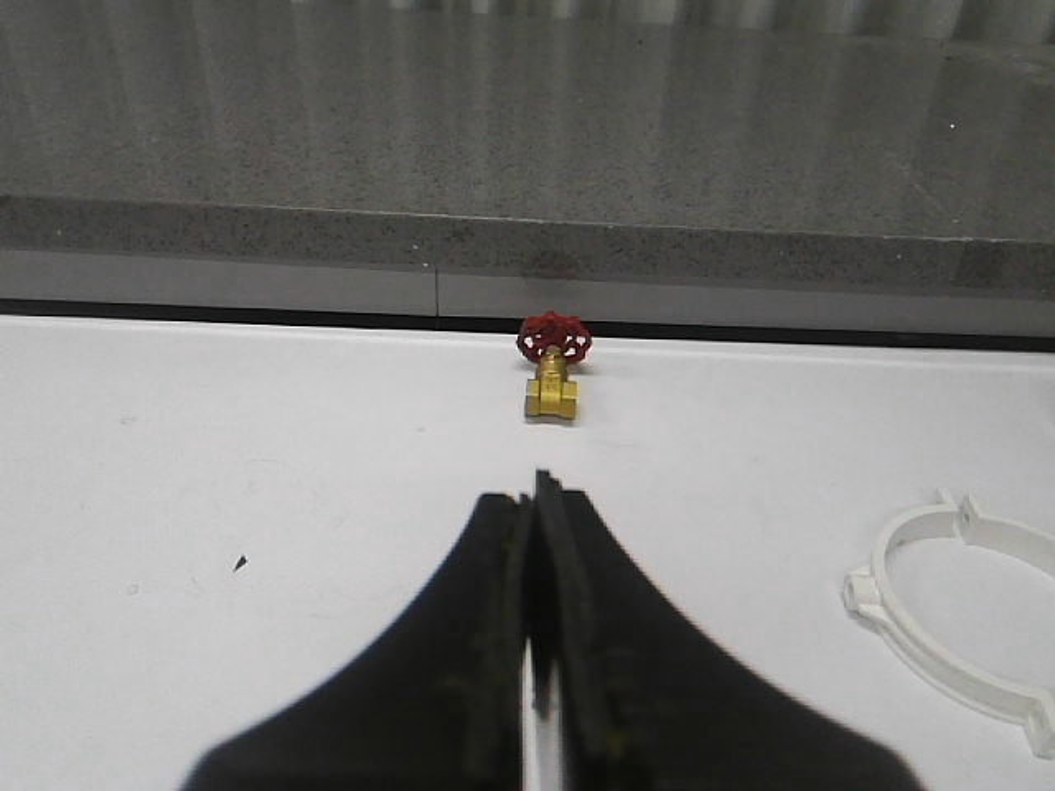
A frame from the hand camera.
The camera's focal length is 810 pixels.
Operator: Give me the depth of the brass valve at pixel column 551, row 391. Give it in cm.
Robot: Somewhere near 52.7 cm.
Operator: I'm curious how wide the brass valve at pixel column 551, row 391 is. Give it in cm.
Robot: Maybe 2.9 cm.
